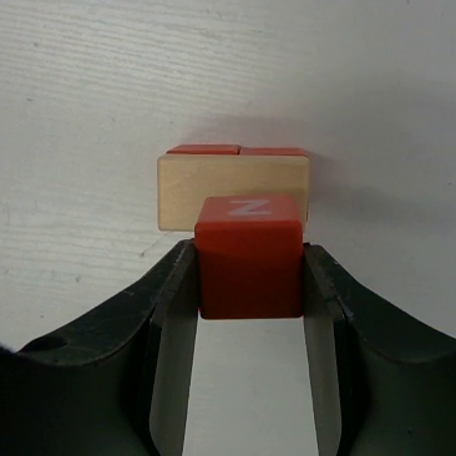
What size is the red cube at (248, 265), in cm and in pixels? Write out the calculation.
Physical size ≈ 3.9 cm
Opposite edges: (248, 196), (248, 318)
Size in pixels = 318 − 196 = 122 px
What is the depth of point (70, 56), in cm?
22.4
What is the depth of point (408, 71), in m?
0.222
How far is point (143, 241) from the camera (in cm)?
23.9
